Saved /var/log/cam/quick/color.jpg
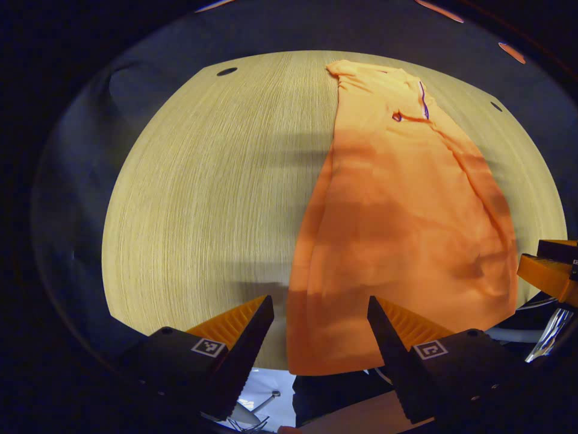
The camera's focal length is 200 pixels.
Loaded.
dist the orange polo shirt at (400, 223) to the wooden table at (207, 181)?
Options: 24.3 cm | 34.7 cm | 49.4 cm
24.3 cm
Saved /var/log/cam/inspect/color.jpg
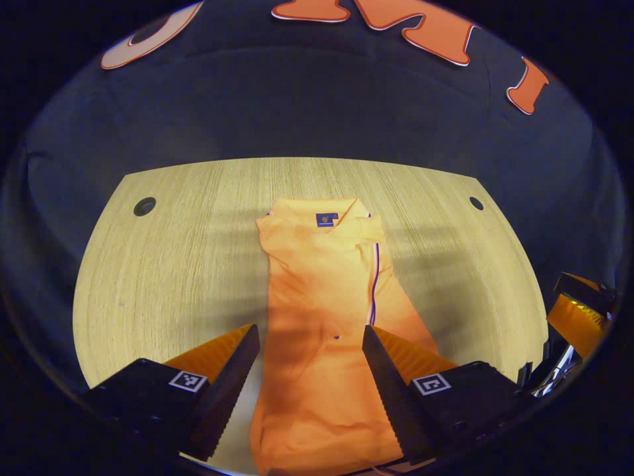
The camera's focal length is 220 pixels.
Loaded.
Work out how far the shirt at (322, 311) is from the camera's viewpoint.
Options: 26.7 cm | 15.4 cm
26.7 cm
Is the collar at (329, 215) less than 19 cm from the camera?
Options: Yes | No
No
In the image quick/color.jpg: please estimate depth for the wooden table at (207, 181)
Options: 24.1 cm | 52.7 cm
24.1 cm
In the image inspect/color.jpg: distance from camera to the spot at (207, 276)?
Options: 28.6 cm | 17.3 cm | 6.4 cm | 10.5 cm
28.6 cm
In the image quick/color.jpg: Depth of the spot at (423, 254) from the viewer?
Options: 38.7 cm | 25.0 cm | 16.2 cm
16.2 cm
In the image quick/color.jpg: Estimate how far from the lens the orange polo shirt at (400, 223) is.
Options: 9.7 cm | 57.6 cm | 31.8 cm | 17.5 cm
17.5 cm
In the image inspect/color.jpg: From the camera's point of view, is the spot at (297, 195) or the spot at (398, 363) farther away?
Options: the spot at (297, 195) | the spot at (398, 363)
the spot at (297, 195)
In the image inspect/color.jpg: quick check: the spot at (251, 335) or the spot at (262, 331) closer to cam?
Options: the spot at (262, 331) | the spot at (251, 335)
the spot at (251, 335)
